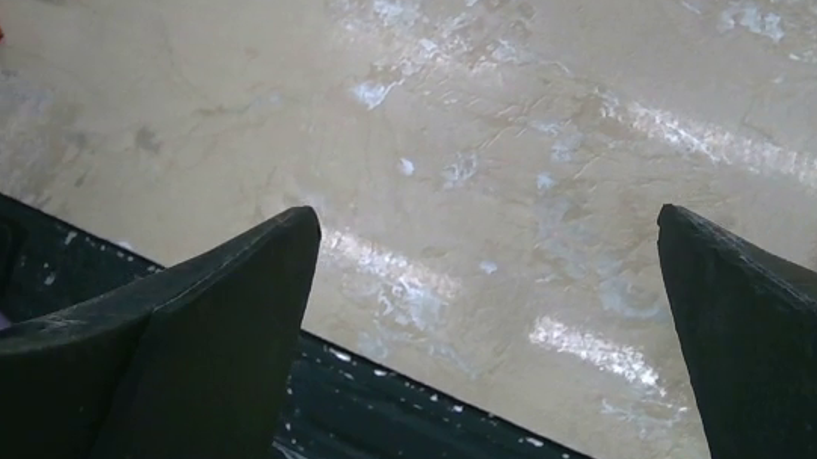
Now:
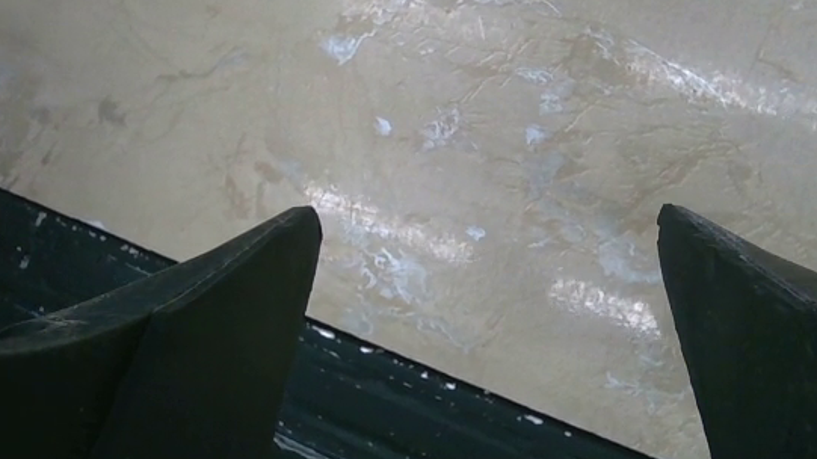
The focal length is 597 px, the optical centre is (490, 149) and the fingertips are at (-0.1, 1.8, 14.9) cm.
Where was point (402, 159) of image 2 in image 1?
[422, 197]
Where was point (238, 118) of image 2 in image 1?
[270, 153]
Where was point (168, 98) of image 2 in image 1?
[203, 131]
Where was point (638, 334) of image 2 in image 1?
[632, 364]
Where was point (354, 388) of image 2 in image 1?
[366, 409]
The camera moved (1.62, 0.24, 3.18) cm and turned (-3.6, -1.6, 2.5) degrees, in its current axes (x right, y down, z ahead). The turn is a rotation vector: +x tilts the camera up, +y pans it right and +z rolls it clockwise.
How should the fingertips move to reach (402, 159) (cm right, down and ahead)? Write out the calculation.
Match in image 1: (422, 197)
Lens distortion: small
Without the rotation = (422, 197) rotated by (3.6, 1.6, -2.5) degrees = (440, 162)
Disparity in x = 440 - 402 = 38 px
Pixels from centre = 440 - 490 = -50 px
Depth = (focal length · move right - pixels from centre · move ahead) / disparity = (597 · 1.62 - (-50) · 3.18) / 38 = (967.14 - (-159)) / 38 = 1126.14 / 38 = 29.6 cm
Right of the camera = (x - centre x) · depth / focal length = (402 - 490) · 29.6 / 597 = -4.4 cm
Down from the camera = (y - centre y) · depth / focal length = (159 - 149) · 29.6 / 597 = 0.5 cm
Offset = (right, down, depth) - fingertips = (-4.4, 0.5, 29.6) - (-0.1, 1.8, 14.9) = (-4.3, -1.3, 14.7) cm
Would the fingertips close on that exact spot? no
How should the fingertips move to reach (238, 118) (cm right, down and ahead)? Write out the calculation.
Match in image 1: (270, 153)
Lens distortion: small
Without the rotation = (270, 153) rotated by (3.6, 1.6, -2.5) degrees = (288, 125)
Disparity in x = 288 - 238 = 50 px
Pixels from centre = 288 - 490 = -202 px
Depth = (focal length · move right - pixels from centre · move ahead) / disparity = (597 · 1.62 - (-202) · 3.18) / 50 = (967.14 - (-642.36)) / 50 = 1609.5 / 50 = 32.2 cm
Right of the camera = (x - centre x) · depth / focal length = (238 - 490) · 32.2 / 597 = -13.6 cm
Down from the camera = (y - centre y) · depth / focal length = (118 - 149) · 32.2 / 597 = -1.7 cm
Offset = (right, down, depth) - fingertips = (-13.6, -1.7, 32.2) - (-0.1, 1.8, 14.9) = (-13.5, -3.5, 17.3) cm
Would the fingertips close on that exact spot? no
